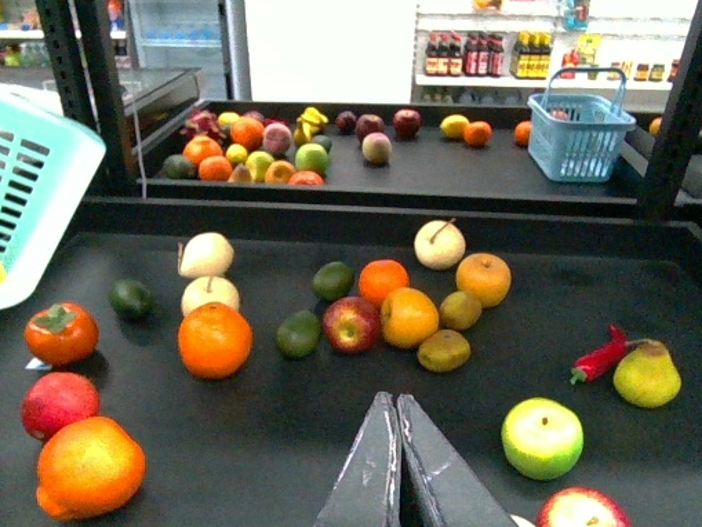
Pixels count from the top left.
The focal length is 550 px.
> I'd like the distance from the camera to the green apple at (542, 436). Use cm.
~56.4 cm
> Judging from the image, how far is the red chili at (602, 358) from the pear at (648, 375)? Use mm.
~81 mm
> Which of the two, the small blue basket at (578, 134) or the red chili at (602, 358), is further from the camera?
The small blue basket
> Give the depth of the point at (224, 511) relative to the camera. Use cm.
~54.2 cm
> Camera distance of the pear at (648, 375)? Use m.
~0.659 m
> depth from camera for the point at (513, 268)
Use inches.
~39.7 in
